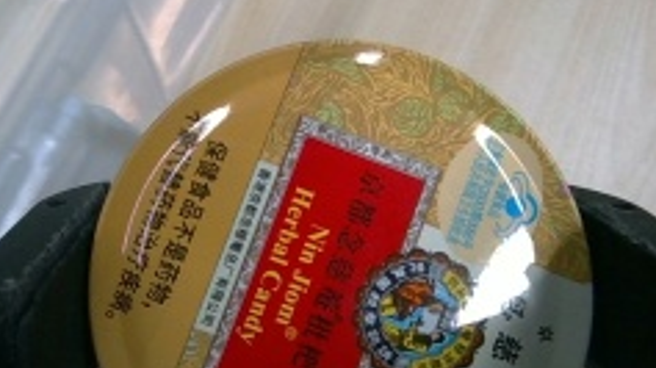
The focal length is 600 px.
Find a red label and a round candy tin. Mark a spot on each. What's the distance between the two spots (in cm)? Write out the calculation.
Red label: pixel (292, 358), depth: about 7.7 cm
Round candy tin: pixel (339, 286), depth: about 7.7 cm
Offset across the image: about 1.1 cm
Depth offset = 7.7 - 7.7 = 0.0 cm
Total distance = sqrt(offset across the image^2 + depth offset^2) = sqrt(1.1^2 + 0.0^2) = 1.1 cm
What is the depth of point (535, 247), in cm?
7.8
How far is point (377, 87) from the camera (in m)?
0.079
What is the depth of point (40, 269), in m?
0.072
